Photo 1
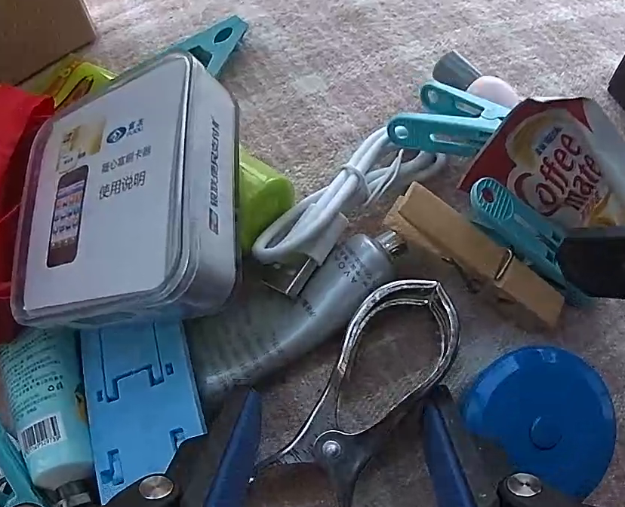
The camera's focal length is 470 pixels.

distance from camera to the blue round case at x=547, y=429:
106 mm.
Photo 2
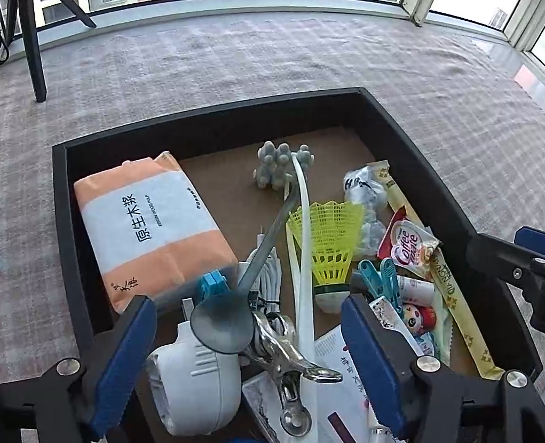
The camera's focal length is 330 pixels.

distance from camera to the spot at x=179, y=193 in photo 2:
217 mm.
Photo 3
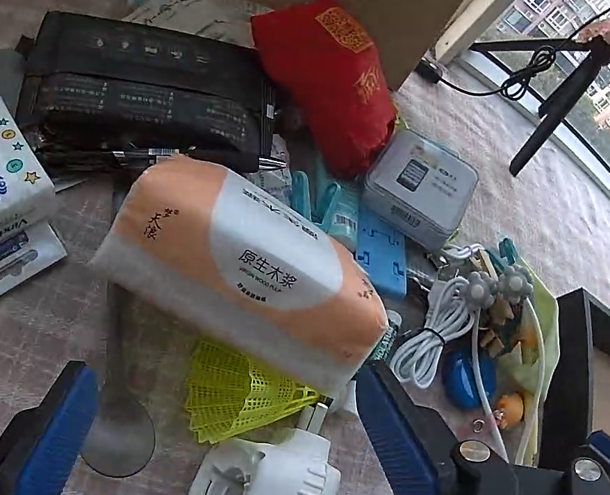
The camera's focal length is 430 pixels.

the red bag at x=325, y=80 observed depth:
243 mm.
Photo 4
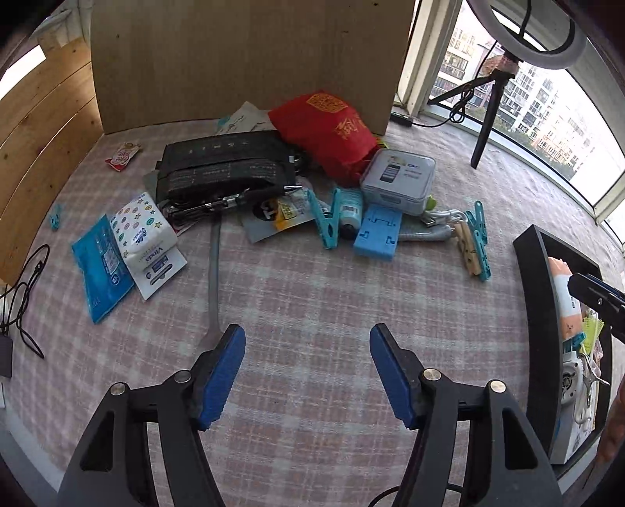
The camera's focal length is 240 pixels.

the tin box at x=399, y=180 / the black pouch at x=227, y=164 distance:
168 mm.
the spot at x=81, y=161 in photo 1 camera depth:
117 mm.
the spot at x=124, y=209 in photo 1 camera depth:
104 mm.
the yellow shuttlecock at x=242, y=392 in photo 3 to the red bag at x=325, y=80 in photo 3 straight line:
182 mm.
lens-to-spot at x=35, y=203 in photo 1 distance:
121 mm.
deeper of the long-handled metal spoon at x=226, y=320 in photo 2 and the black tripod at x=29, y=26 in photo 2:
The black tripod.
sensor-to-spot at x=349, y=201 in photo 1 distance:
134 mm.
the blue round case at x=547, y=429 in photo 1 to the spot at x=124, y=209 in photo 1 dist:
122 mm.
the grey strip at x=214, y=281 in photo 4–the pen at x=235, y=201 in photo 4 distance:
75 mm.
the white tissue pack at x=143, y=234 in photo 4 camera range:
170 mm.
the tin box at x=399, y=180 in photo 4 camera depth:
213 mm.
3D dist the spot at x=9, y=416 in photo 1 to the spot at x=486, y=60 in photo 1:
231 mm.
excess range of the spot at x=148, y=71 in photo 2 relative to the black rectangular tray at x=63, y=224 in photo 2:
167 mm.
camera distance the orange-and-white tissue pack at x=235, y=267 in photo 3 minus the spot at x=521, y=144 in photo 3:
-331 mm.
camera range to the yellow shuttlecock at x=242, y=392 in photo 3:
160 mm.
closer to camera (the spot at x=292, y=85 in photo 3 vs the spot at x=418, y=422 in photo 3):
The spot at x=418, y=422 in photo 3.
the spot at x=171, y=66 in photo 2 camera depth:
368 mm.
